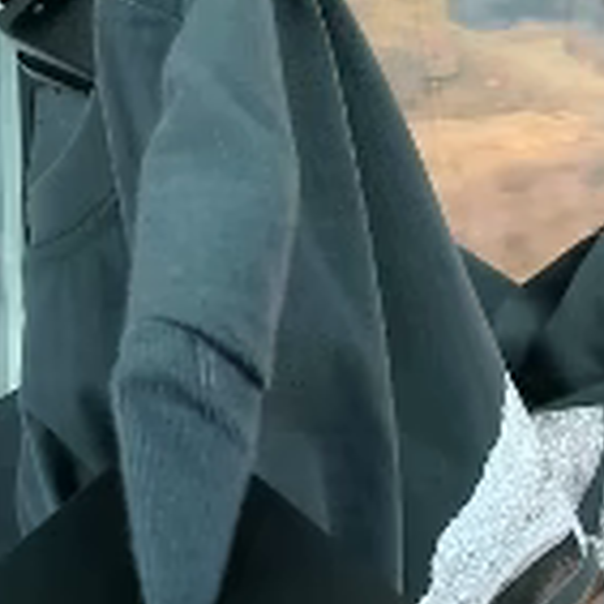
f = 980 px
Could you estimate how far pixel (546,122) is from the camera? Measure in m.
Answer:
0.631 meters.
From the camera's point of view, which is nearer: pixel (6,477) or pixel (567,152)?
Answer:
Pixel (6,477).
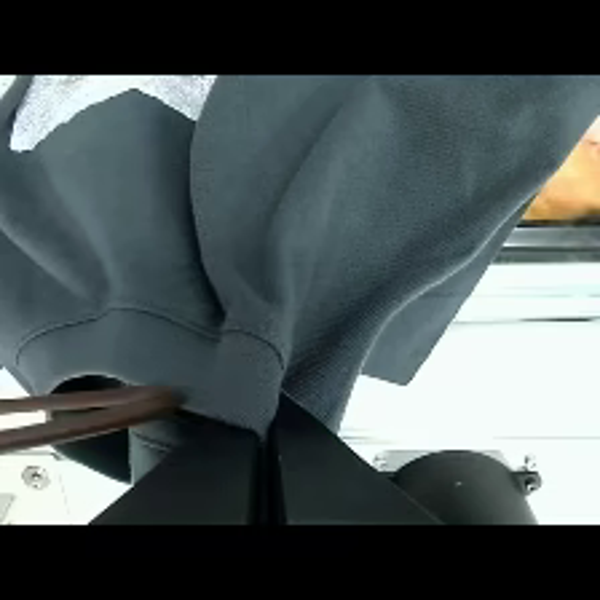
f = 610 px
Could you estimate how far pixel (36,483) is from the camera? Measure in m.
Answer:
0.455 meters.
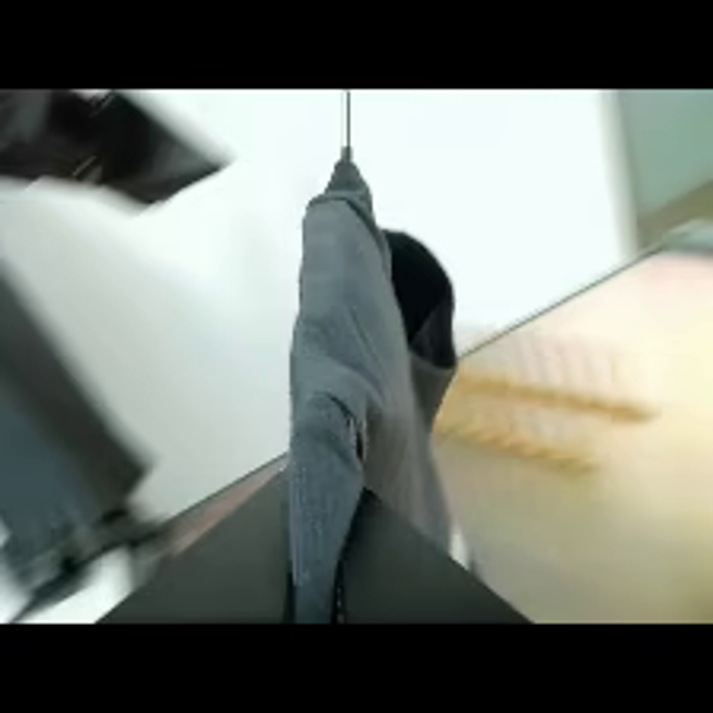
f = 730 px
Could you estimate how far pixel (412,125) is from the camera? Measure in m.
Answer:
1.215 meters.
